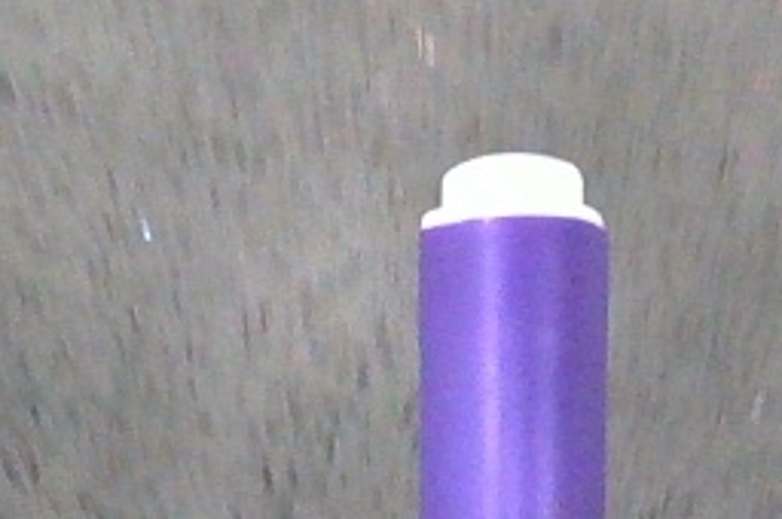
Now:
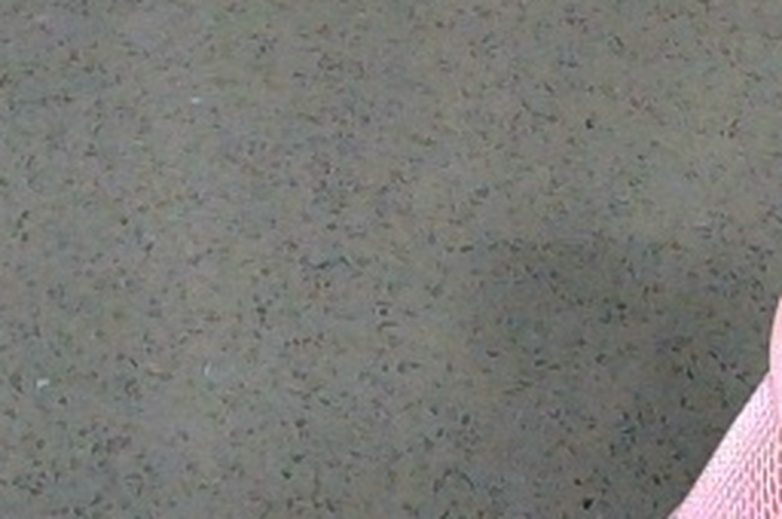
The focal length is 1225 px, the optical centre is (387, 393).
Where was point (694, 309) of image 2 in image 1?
out of view
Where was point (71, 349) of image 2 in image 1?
out of view
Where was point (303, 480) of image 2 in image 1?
out of view
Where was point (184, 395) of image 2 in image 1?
out of view
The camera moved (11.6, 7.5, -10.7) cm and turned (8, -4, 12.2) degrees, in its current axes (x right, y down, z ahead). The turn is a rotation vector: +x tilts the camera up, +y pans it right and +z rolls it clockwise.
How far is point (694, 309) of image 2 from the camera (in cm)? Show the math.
In image 1: out of view, so can't triangulate
Estimated depth ≈ 31.9 cm
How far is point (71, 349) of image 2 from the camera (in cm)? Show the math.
In image 1: out of view, so can't triangulate
Estimated depth ≈ 29.1 cm
